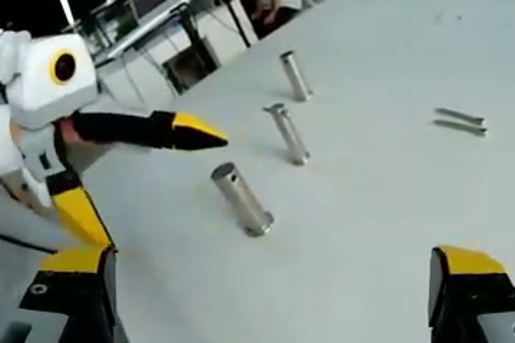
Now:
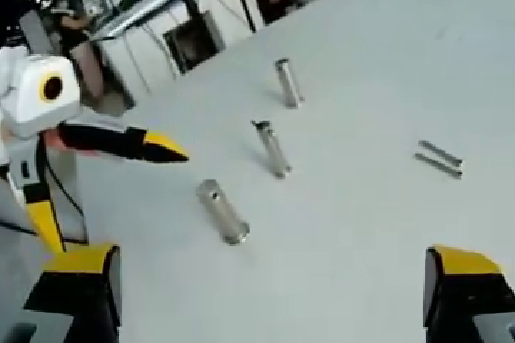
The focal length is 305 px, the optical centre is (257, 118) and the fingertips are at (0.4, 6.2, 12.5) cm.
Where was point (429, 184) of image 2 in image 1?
[451, 148]
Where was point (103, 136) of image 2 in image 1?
[126, 123]
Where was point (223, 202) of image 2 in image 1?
[244, 189]
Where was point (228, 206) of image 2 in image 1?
[248, 190]
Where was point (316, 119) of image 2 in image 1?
[328, 107]
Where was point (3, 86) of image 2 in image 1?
[7, 72]
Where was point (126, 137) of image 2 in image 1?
[152, 123]
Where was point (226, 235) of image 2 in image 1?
[248, 227]
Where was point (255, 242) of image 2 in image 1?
[279, 232]
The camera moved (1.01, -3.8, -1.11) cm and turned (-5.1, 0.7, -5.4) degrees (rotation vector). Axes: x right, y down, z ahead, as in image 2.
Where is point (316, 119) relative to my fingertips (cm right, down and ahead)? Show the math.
Same point in image 1: (328, 107)
Lens distortion: small
With the camera's turn undone = (328, 107) rotated by (5.1, -0.7, 5.4) degrees = (327, 86)
Parallax in y = 86 - 119 = -33 px
Pixels from centre = 86 - 118 = -32 px
Depth = (focal length × move down - pixels from centre × move ahead) / parallax = (305 × (-3.8) - (-32) × (-1.11)) / (-33) = (-1159 - 35.52) / (-33) = -1194.52 / (-33) = 36.2 cm
Right of the camera ≈ 7.2 cm
Down from the camera ≈ 0.1 cm
From the fingertips = (right, down, depth) - fingertips = (7.2, 0.1, 36.2) - (0.4, 6.2, 12.5) = (6.8, -6.1, 23.7) cm
Between the fingers? no
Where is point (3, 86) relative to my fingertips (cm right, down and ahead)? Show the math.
Same point in image 1: (7, 72)
Lens distortion: too large to triangulate
Estimated depth ≈ 19.8 cm
Right of the camera ≈ -22.4 cm
Down from the camera ≈ -2.8 cm
From the fingertips = (right, down, depth) - fingertips = (-22.4, -2.8, 19.8) - (0.4, 6.2, 12.5) = (-22.8, -9.0, 7.3) cm
Between the fingers? no
